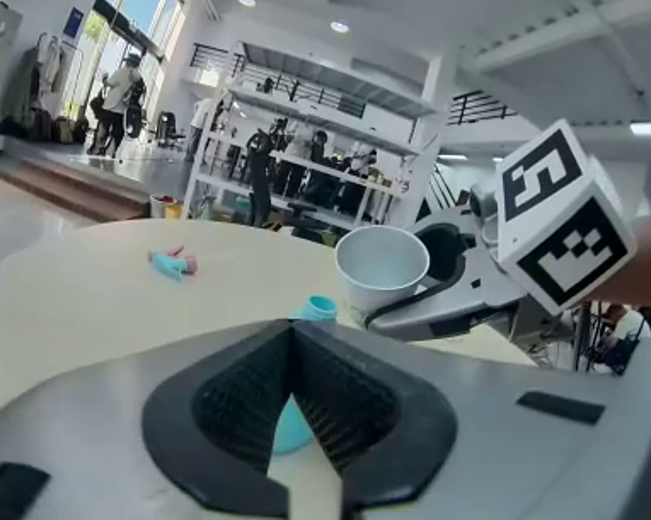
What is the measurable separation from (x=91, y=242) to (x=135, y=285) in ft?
0.477

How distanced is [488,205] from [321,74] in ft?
7.829

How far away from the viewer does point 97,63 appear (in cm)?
281.6

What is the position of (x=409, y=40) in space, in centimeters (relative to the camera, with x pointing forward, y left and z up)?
(209.9, -100.7, 227.3)

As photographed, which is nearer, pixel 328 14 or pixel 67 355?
pixel 67 355

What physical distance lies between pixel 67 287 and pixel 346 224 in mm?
2159

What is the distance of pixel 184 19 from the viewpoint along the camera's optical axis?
421.6 cm

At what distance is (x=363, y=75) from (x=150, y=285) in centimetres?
222.8

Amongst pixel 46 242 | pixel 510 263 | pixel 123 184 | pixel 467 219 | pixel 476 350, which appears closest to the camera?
pixel 510 263

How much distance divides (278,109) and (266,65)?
51.4 cm

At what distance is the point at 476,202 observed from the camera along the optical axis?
180 millimetres

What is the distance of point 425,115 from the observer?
2.251 m

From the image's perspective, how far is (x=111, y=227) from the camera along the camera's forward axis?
419 mm

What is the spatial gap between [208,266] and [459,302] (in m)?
0.424

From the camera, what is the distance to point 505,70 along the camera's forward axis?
2.277m

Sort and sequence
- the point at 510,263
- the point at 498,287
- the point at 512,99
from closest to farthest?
the point at 510,263
the point at 498,287
the point at 512,99

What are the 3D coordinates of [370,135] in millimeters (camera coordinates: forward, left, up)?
(2031, -413, 1044)

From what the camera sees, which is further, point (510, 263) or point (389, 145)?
point (389, 145)

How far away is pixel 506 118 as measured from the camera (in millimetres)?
4249

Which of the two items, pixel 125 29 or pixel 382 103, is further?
pixel 125 29

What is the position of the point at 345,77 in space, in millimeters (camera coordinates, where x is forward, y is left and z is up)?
(1873, -216, 1553)

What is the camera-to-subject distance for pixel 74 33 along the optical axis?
179.8 centimetres

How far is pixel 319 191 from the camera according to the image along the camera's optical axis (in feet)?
9.569
